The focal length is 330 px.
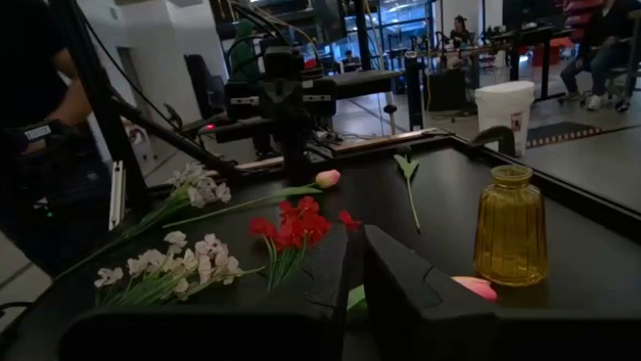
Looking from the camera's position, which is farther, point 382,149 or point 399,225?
point 382,149

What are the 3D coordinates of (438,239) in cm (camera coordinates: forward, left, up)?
(41.4, -14.8, -7.5)

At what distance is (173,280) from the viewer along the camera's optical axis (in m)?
0.38

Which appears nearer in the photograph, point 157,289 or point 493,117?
point 157,289

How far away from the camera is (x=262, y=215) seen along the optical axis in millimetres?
566

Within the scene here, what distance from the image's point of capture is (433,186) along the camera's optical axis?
562 millimetres

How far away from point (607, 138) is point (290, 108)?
3480 mm

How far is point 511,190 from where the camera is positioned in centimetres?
30.0

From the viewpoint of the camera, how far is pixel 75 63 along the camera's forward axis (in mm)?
633

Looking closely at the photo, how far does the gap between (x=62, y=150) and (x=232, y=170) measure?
1.325ft

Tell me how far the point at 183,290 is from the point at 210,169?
0.40m

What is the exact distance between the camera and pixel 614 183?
7.023 feet

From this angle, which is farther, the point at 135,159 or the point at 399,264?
the point at 135,159

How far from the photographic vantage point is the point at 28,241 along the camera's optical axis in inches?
29.34

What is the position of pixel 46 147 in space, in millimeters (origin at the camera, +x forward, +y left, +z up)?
(740, 611, 73)

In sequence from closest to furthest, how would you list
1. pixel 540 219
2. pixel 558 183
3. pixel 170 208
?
pixel 540 219, pixel 558 183, pixel 170 208

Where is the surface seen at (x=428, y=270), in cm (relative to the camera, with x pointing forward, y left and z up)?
(7.2, -2.4, -2.0)

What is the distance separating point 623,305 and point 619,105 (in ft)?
14.80

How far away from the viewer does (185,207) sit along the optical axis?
648 millimetres

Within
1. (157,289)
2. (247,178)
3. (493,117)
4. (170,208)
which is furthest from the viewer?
(493,117)

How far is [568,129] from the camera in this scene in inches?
128.15

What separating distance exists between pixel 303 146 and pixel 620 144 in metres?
3.19
